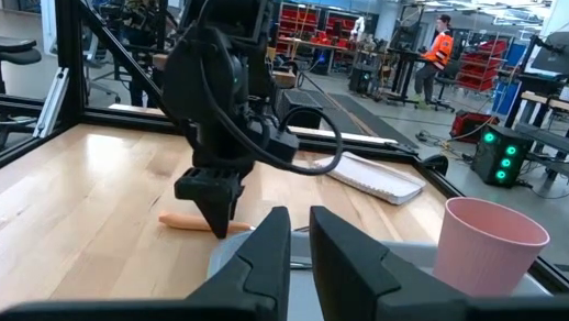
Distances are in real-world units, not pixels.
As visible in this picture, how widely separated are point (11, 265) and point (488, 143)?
12.809ft

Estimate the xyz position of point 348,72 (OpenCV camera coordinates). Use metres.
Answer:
(0.913, -1.262, 5.122)

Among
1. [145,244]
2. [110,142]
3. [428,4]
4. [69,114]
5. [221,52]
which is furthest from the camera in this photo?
[428,4]

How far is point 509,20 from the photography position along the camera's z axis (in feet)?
15.086

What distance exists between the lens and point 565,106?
8.621 ft

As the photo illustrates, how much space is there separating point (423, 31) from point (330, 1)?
1.370 meters

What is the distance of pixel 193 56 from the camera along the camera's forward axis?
0.954 ft

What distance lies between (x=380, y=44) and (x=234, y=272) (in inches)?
213.12

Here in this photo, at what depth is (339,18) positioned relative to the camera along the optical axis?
4.960m

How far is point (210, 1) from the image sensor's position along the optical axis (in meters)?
0.288

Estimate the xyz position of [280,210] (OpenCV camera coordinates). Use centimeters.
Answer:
(-0.1, 1.4, 10.0)

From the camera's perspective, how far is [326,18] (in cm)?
495.0

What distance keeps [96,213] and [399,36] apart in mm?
5266

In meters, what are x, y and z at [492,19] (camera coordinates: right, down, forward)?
(2.693, -1.828, 4.680)

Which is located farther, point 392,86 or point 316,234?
point 392,86

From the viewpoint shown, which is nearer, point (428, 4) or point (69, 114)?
point (69, 114)

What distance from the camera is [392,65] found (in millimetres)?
5081

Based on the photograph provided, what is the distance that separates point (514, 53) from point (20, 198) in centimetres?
535.7

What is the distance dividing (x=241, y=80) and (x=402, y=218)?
0.344 meters

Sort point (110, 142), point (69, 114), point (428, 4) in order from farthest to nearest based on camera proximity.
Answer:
1. point (428, 4)
2. point (69, 114)
3. point (110, 142)

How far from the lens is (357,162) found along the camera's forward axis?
697 mm

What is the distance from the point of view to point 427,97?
4.920m

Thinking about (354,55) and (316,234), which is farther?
(354,55)
